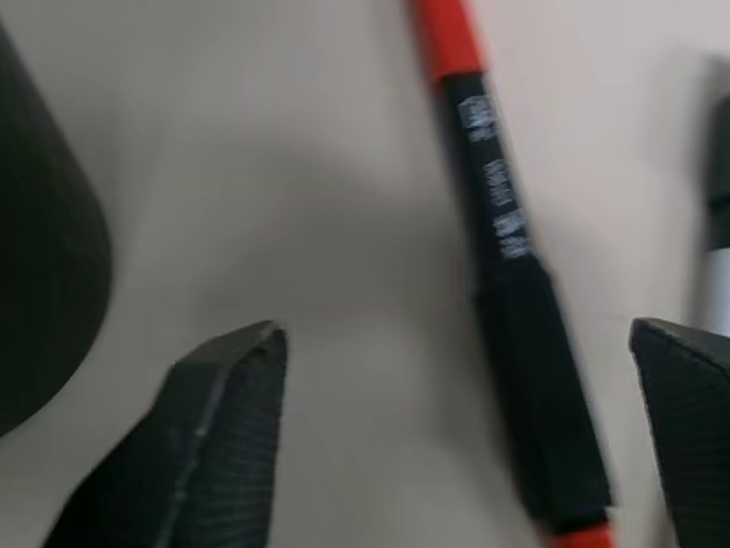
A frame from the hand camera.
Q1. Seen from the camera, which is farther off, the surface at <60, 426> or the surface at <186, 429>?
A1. The surface at <60, 426>

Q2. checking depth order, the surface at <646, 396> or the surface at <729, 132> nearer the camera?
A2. The surface at <646, 396>

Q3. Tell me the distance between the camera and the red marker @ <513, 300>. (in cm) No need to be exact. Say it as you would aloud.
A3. Twelve centimetres

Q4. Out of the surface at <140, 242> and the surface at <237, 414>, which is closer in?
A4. The surface at <237, 414>

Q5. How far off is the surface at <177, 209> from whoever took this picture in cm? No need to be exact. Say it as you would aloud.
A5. Twelve centimetres

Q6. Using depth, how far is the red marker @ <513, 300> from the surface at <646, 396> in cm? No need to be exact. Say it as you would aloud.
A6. Three centimetres

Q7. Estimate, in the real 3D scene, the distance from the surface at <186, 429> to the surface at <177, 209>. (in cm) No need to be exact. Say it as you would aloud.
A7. Six centimetres

